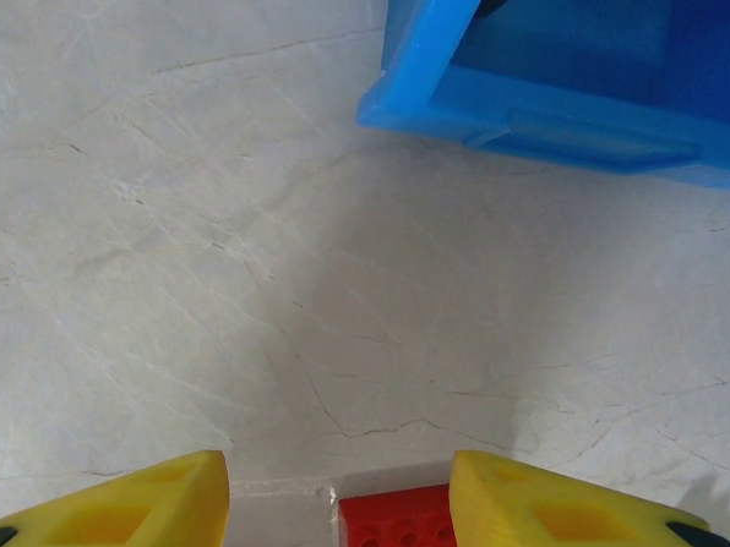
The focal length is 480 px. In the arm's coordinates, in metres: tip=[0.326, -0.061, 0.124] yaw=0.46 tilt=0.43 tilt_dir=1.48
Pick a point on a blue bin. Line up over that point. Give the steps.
Blue bin: at (617, 86)
Going straight down, the gripper lands at: (275, 359)
Gap right in the picture ≈ 0.150 m
Gap up in the picture ≈ 0.115 m
Picture right, in the arm's axes = (cos(yaw), sin(yaw)) = (cos(0.46), sin(0.46)) = (0.896, 0.444)
Picture up, in the arm's axes = (-sin(yaw), cos(yaw)) = (-0.444, 0.896)
Move = gap right · picture right + gap up · picture up = 0.150 · (0.896, 0.444) + 0.115 · (-0.444, 0.896) = (0.083, 0.170) m
New position = tip + move = (0.326, -0.061) + (0.083, 0.170) = (0.409, 0.109) m
Length of the move = √(0.083² + 0.170²) = 0.189 m
Already lined up (within 0.02 m)? 0.189 ≥ 0.02, so no
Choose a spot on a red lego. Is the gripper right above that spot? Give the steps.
Red lego: at (397, 539)
Going straight down, the gripper lands at: (275, 359)
Gap right in the picture ≈ 0.045 m
Gap up in the picture ≈ -0.073 m
Picture right, in the arm's axes = (cos(yaw), sin(yaw)) = (cos(0.46), sin(0.46)) = (0.896, 0.444)
Picture up, in the arm's axes = (-sin(yaw), cos(yaw)) = (-0.444, 0.896)
Move = gap right · picture right + gap up · picture up = 0.045 · (0.896, 0.444) + (-0.073) · (-0.444, 0.896) = (0.073, -0.045) m
New position = tip + move = (0.326, -0.061) + (0.073, -0.045) = (0.399, -0.106) m
Length of the move = √(0.073² + (-0.045)²) = 0.086 m
Lined up (within 0.02 m)? 0.086 ≥ 0.02, so no
